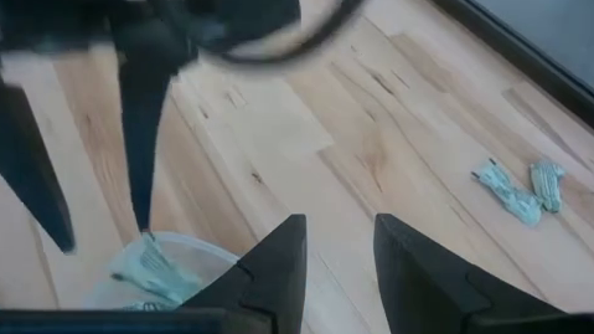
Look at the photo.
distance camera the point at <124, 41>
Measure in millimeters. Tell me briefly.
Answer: In camera coordinates, the point at <124, 41> has a depth of 154 mm.
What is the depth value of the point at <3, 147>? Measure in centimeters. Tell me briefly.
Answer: The camera sees the point at <3, 147> at a depth of 14.7 cm.
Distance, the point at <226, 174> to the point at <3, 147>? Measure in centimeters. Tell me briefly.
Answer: The real-world distance between the point at <226, 174> and the point at <3, 147> is approximately 17.0 cm.
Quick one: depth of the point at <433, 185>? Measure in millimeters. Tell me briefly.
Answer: The camera sees the point at <433, 185> at a depth of 318 mm.
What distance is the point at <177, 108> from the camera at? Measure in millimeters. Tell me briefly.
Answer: From where the picture was taken, the point at <177, 108> is about 340 mm away.
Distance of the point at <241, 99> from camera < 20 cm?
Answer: No.
